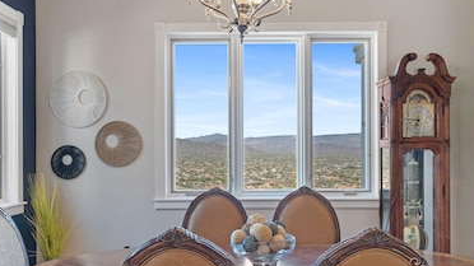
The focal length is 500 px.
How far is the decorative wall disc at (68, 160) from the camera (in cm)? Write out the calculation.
Edges: (50, 162), (86, 162)
Actual size ≈ 30.1 cm
Size in pixels = 86 − 50 = 36 px
Distance = focal length × actual size ÷ size in pixels = 500 × 30.1 ÷ 36 = 418.1 cm
